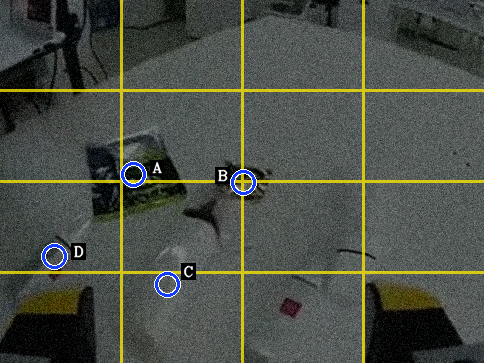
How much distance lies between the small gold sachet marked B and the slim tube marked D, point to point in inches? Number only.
9.4
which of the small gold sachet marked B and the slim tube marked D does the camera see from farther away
small gold sachet
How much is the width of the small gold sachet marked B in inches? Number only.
2.5
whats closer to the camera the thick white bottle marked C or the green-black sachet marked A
thick white bottle
